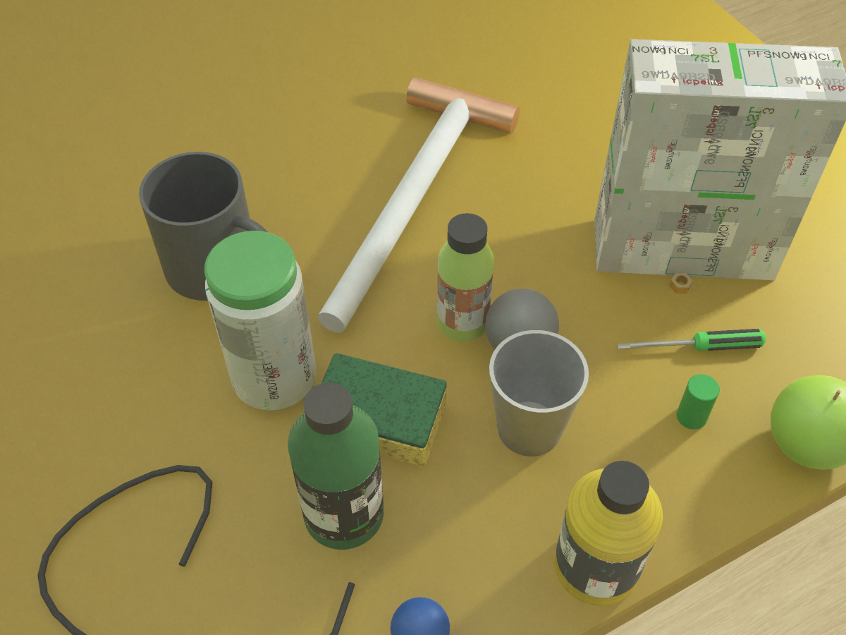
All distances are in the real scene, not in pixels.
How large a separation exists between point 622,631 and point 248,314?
1111 millimetres

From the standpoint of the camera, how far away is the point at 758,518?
729 mm

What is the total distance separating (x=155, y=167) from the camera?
815 mm

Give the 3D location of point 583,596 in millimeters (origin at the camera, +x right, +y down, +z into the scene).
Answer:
(111, 192, 685)

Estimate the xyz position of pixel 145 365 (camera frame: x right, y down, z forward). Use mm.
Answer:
(-227, 39, 812)

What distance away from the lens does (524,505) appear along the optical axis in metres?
0.736

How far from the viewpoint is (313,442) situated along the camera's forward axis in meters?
0.623

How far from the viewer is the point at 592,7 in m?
1.098

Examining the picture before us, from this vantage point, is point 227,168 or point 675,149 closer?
point 675,149

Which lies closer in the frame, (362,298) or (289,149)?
(362,298)

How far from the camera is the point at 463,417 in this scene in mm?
782

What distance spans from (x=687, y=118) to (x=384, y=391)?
30.1cm

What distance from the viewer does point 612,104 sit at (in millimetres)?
1002

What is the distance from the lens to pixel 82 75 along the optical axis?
3.382 ft

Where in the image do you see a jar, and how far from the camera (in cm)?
[261,319], 68.6 cm

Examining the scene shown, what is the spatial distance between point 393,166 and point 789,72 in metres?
0.374

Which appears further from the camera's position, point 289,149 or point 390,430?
point 289,149

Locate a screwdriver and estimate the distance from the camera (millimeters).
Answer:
(712,341), 808 millimeters

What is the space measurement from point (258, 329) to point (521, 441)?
21.1 cm
